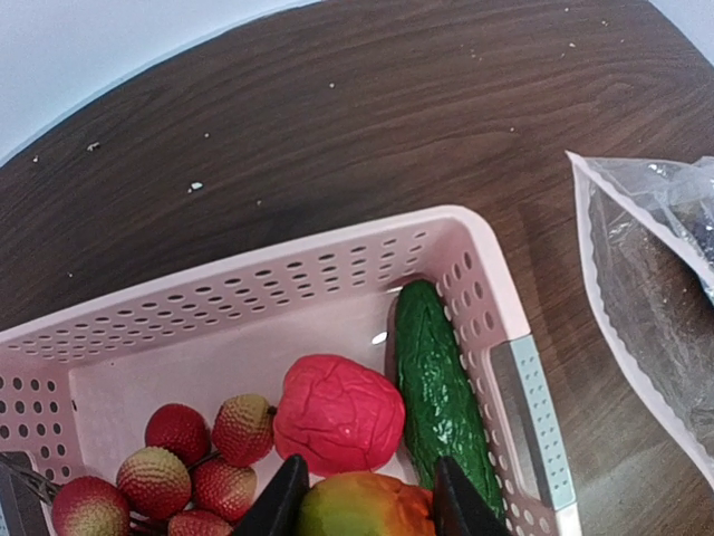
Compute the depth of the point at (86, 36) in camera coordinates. That's 9.5 in.
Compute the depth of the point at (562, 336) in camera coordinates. That's 9.1 in.
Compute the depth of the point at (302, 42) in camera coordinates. That's 12.0 in.
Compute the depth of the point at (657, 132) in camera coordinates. That's 11.5 in.
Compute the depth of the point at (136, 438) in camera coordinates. That's 8.0 in.
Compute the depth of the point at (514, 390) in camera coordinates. That's 5.8 in.
